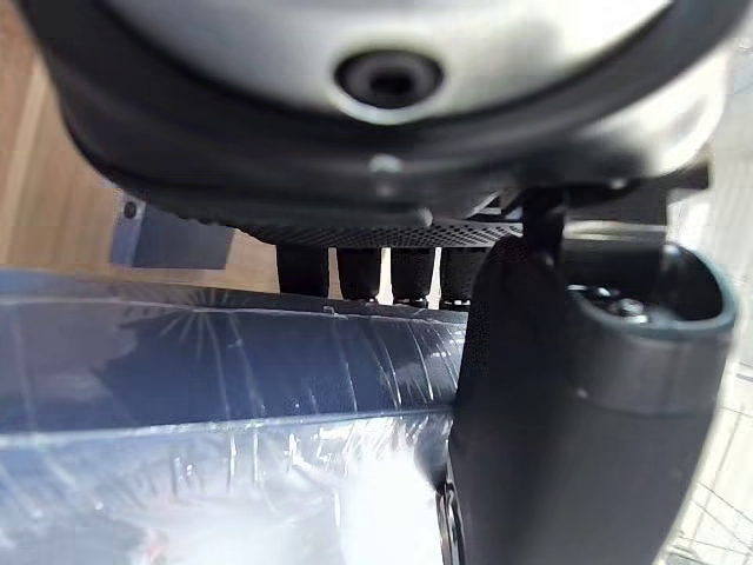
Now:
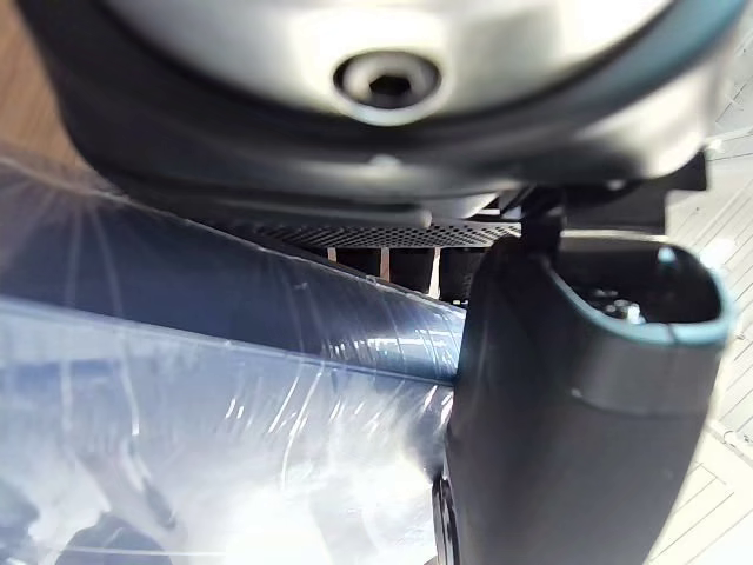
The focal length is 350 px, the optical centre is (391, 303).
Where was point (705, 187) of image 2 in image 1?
on the gripper
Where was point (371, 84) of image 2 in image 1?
moved
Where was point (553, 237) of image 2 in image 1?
on the gripper
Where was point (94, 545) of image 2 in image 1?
out of view
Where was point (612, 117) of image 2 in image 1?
on the gripper
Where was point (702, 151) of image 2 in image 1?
on the gripper
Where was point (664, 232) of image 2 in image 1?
on the gripper
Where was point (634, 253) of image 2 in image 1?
on the gripper
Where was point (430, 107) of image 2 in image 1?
moved
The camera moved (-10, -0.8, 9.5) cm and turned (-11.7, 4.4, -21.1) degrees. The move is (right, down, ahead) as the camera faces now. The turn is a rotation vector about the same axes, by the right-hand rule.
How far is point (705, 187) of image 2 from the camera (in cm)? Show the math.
In image 1: it moves with the camera, so can't triangulate
Depth ≈ 4.3 cm
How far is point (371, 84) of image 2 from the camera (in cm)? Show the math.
In image 1: it moved, so can't triangulate
Depth ≈ 4.1 cm
